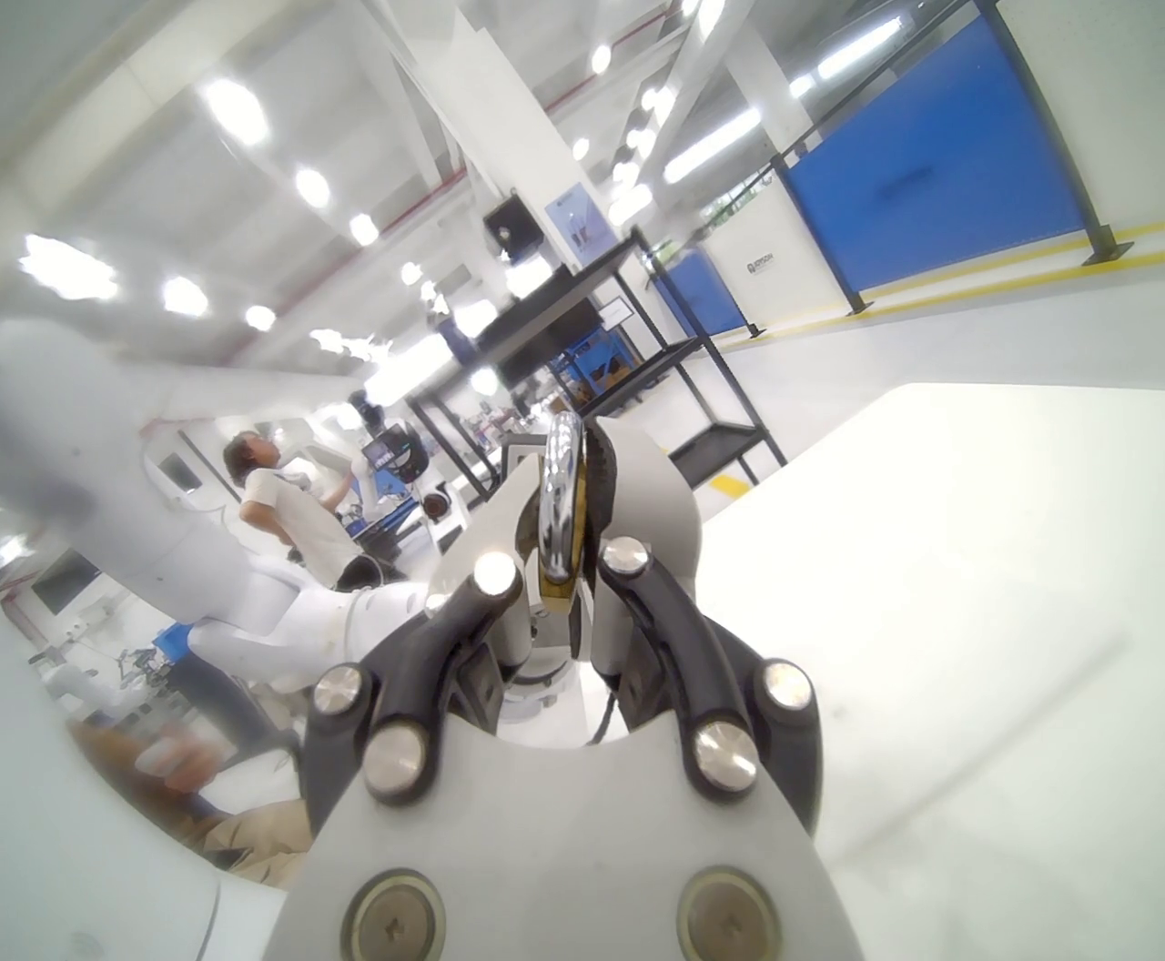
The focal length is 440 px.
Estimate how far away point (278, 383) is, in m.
4.98
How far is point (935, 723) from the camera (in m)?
0.25
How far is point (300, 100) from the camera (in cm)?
261.0
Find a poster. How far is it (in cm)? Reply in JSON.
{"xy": [584, 228], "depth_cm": 267.3}
